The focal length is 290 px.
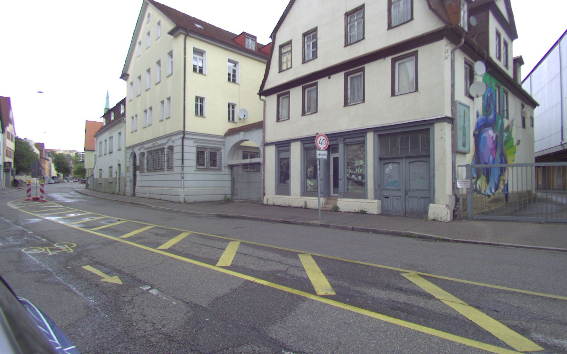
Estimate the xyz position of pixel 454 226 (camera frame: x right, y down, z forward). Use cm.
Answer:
(558, 156, 938)

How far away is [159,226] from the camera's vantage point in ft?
31.9

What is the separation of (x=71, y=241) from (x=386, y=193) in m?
10.9

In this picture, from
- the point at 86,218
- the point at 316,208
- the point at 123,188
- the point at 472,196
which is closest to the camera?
the point at 472,196

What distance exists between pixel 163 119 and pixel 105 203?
23.3ft

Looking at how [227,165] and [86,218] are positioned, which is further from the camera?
[227,165]

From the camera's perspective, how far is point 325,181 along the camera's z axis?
14.4 metres

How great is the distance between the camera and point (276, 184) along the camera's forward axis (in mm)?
16913

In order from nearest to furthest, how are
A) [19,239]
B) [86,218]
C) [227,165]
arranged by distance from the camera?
[19,239], [86,218], [227,165]

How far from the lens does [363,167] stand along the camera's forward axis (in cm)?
1317

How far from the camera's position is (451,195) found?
34.9 feet

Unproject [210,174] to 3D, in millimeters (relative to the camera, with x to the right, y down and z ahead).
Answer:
(-4756, -104, 20389)

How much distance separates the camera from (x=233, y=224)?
1057 cm

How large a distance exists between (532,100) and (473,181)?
1425 centimetres

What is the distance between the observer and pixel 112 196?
27830 mm

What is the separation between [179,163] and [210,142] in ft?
8.72

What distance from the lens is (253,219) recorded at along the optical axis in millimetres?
12256

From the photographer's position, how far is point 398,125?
460 inches

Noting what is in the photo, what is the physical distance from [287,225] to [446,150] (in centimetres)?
623

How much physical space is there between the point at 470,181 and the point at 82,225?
13627 millimetres

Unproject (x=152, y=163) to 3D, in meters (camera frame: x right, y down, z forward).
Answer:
(-9.73, -0.95, 22.67)

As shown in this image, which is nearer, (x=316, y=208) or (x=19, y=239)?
(x=19, y=239)

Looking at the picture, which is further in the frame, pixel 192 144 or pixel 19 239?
pixel 192 144
